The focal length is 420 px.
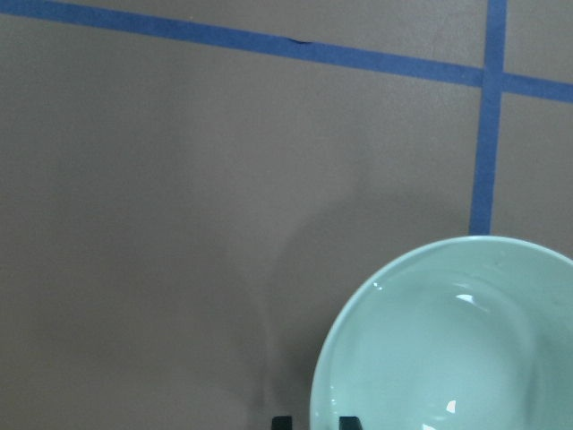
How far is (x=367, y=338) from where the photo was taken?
0.184 meters

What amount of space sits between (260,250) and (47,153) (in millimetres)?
107

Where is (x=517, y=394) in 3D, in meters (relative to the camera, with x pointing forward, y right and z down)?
(0.185, 0.103, 0.079)

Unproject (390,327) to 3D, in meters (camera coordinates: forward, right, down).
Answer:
(0.185, 0.046, 0.049)

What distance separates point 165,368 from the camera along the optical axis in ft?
0.597

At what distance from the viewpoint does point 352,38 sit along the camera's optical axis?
201mm

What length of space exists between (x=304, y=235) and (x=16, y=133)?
141 mm

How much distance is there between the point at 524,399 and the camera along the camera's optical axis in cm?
18.4

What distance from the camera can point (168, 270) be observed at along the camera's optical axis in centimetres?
18.6

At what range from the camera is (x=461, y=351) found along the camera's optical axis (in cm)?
18.6

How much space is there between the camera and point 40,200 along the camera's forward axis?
0.188 meters

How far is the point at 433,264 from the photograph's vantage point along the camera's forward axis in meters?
0.178

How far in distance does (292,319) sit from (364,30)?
5.57 inches

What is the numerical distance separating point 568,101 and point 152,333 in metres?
0.225

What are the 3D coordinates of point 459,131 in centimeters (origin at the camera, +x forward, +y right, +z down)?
(19.8, 8.2, -4.1)

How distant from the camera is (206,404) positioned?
181mm

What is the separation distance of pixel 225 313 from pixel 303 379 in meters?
0.046

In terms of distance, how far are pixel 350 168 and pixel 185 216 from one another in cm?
7.9
